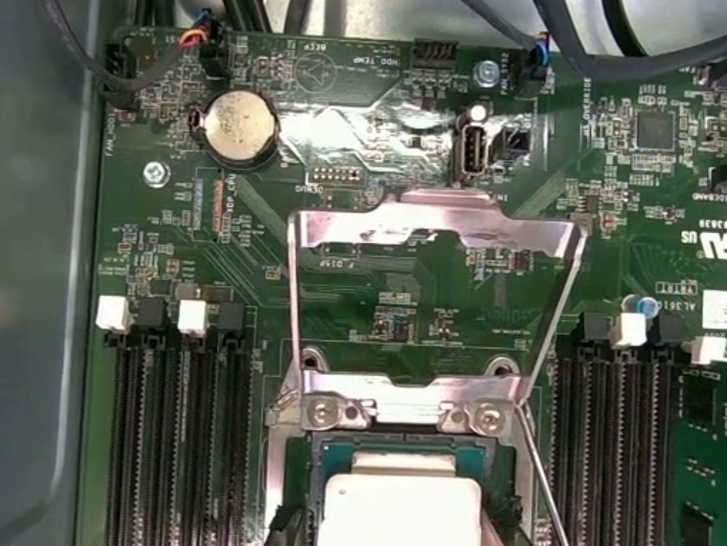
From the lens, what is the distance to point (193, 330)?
0.145 metres

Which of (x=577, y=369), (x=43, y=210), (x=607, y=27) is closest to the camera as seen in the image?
(x=43, y=210)

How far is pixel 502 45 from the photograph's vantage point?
183 millimetres

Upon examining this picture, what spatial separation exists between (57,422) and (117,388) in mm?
17

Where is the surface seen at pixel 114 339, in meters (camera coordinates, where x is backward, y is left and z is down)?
(-0.147, 0.065, 0.018)

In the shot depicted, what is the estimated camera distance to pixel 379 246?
0.542 feet

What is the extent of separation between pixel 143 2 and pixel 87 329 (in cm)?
10.4

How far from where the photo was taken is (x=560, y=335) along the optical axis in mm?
165

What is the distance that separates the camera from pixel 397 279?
6.49 inches

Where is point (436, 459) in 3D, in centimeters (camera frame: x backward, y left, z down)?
(-15.3, -2.0, 5.1)

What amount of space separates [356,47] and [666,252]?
11.1cm

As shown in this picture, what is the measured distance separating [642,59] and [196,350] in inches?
5.98

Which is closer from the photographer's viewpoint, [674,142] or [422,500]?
[422,500]

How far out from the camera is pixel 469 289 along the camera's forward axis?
16.6cm

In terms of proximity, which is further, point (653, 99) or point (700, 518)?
point (653, 99)

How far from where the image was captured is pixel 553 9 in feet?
0.437

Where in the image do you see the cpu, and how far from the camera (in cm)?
[399,539], 14.2 cm

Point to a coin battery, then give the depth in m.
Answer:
(239, 126), 0.161 m

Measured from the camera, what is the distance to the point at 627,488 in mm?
159
